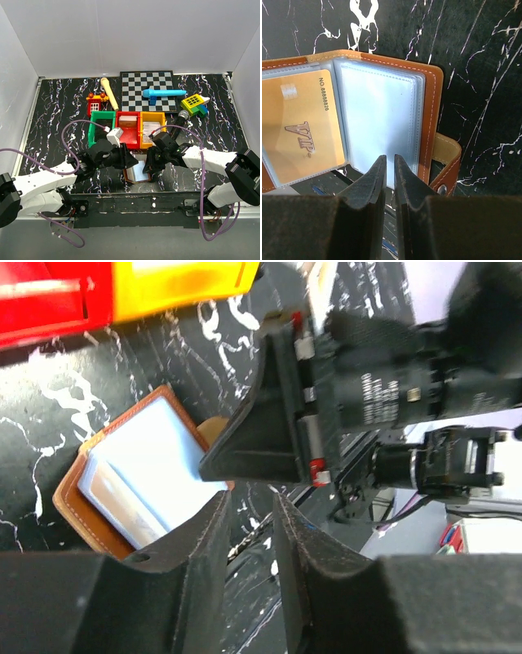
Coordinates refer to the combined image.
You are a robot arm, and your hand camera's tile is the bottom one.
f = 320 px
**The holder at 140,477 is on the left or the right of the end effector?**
Going by the photo, left.

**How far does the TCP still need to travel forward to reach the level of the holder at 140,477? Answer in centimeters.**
Still 4.8 cm.

